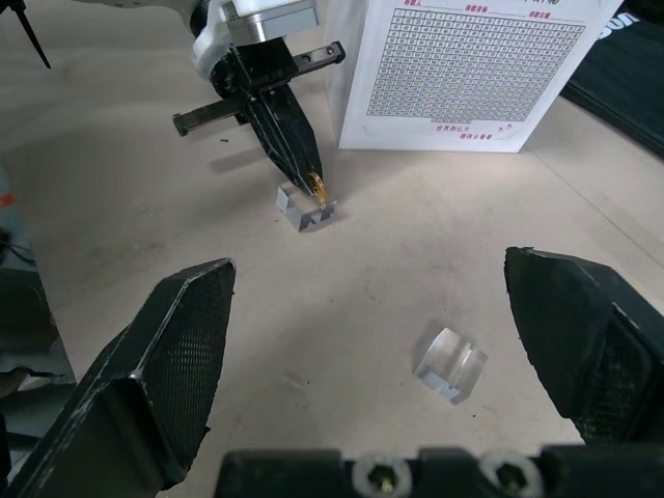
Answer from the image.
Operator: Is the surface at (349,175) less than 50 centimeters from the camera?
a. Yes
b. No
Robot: a
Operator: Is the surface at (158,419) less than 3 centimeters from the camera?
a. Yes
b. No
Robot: b
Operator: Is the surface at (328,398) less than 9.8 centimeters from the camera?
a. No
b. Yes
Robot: a
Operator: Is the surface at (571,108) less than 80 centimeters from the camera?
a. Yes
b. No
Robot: a
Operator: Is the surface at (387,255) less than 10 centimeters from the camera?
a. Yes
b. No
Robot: b
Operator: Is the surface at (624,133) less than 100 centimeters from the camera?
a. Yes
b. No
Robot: a
